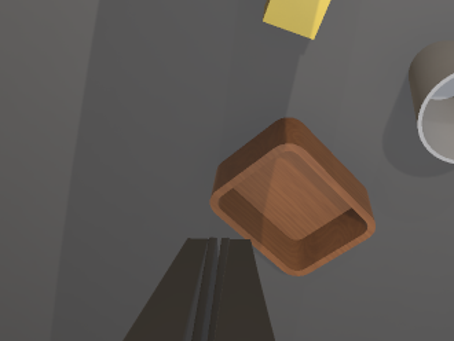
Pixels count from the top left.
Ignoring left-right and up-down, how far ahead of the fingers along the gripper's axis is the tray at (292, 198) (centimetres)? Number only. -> 31.0
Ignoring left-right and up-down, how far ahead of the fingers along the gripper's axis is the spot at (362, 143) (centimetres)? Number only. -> 31.2
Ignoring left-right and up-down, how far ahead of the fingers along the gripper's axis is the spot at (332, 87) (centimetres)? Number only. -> 31.3
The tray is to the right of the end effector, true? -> Yes
